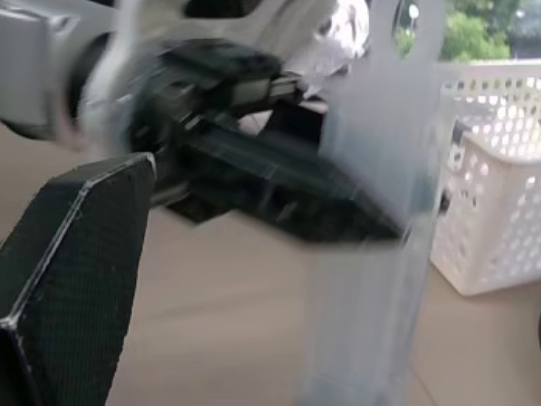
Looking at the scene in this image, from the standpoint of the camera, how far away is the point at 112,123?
0.20 m

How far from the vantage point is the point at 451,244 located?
0.45 meters

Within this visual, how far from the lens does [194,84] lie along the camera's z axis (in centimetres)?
18.9

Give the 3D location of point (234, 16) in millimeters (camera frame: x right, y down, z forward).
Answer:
(-12, -65, 207)

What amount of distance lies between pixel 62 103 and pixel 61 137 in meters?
0.02

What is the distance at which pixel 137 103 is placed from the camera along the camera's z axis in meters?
0.19

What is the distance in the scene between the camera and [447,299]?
0.44 m

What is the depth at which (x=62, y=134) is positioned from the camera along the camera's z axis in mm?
251

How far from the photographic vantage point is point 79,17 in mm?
241

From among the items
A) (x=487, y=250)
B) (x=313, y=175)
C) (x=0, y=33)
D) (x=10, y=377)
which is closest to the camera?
(x=10, y=377)

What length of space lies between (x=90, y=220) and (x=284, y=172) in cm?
9.8

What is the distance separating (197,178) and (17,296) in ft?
0.41

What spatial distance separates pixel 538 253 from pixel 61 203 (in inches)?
16.53

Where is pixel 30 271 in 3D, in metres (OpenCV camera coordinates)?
(-0.025, 0.007, 0.066)

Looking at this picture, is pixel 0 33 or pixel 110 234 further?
pixel 0 33

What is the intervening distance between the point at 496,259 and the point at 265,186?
0.982 ft

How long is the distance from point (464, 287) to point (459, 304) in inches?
0.50

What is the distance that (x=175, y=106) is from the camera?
18.4 centimetres

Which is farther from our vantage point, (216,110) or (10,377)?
(216,110)

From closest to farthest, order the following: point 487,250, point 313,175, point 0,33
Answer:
point 313,175, point 0,33, point 487,250

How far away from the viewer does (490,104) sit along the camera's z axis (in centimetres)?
54.6

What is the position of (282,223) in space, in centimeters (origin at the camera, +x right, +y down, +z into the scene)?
(0.4, 0.6, 17.6)
